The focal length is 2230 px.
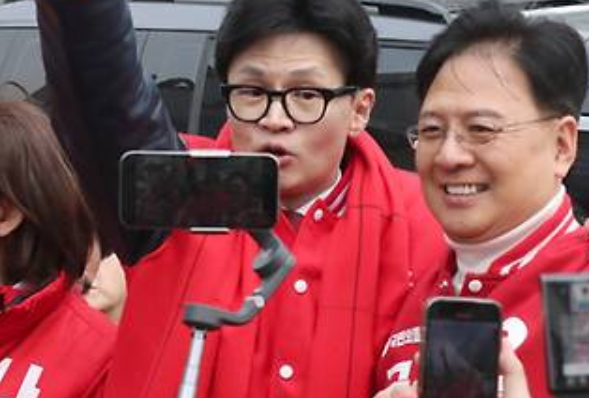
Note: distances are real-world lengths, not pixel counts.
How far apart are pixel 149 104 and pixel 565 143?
63 centimetres

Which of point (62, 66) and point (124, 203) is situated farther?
point (62, 66)

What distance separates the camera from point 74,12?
3.20 meters

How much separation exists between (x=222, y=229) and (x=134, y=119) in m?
0.74

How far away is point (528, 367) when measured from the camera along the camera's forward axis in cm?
315

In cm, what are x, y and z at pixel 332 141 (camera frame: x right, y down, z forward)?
(6, -9, 345)

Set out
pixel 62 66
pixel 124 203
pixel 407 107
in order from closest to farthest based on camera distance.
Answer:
pixel 124 203 < pixel 62 66 < pixel 407 107

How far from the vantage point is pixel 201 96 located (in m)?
7.71

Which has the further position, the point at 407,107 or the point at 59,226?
the point at 407,107

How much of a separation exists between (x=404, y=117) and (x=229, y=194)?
183 inches

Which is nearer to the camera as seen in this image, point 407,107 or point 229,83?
point 229,83

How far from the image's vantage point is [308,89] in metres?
3.44

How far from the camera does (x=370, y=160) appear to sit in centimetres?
353

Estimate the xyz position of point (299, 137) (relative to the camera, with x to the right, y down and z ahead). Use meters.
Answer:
(0.01, -0.09, 3.42)

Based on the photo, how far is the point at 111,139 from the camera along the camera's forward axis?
3.30 metres

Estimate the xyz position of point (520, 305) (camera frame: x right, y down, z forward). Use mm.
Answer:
(326, 152, 3227)

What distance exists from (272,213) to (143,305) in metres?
0.78

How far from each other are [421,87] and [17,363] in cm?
80

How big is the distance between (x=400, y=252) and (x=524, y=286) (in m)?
0.26

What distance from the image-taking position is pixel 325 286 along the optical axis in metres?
3.33

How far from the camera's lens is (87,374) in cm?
362

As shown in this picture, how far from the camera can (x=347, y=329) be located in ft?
10.8

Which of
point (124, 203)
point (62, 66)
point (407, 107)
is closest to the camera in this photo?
point (124, 203)
